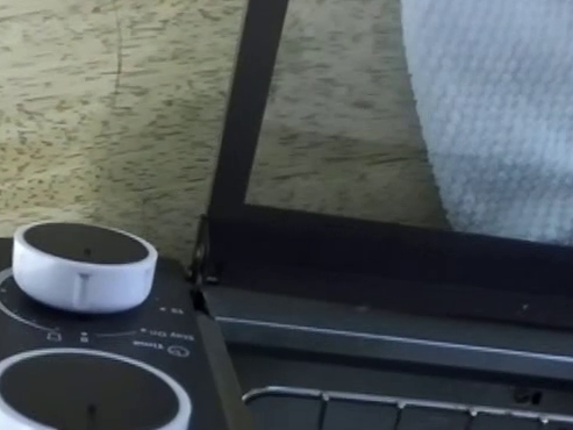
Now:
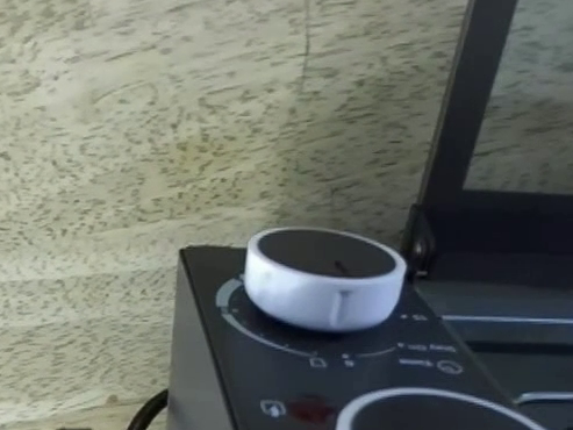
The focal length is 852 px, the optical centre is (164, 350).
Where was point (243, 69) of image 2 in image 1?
[59, 80]
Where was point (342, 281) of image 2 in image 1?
[85, 266]
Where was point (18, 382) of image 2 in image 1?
out of view
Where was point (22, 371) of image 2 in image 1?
out of view
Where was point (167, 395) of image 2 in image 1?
out of view
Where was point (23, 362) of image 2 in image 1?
out of view
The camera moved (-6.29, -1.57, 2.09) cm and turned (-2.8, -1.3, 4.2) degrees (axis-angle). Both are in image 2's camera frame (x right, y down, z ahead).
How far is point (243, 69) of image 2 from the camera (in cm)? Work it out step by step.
Match in image 1: (59, 80)
Lens distortion: small
With the camera's turn undone = (59, 80) rotated by (2.8, 1.3, -4.2) degrees = (56, 42)
Parallax in x = 56 - 243 = -187 px
Pixels from centre = 56 - 164 = -108 px
Depth = (focal length * move right - pixels from centre * move ahead) / parallax = (852 * (-6.29) - (-108) * 2.09) / (-187) = (-5359.08 - (-225.72)) / (-187) = -5133.36 / (-187) = 27.5 cm
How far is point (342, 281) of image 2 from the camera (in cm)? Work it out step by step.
Match in image 1: (85, 266)
Lens distortion: small
With the camera's turn undone = (85, 266) rotated by (2.8, 1.3, -4.2) degrees = (97, 229)
Parallax in x = 97 - 342 = -245 px
Pixels from centre = 97 - 164 = -67 px
Depth = (focal length * move right - pixels from centre * move ahead) / parallax = (852 * (-6.29) - (-67) * 2.09) / (-245) = (-5359.08 - (-140.03)) / (-245) = -5219.05 / (-245) = 21.3 cm
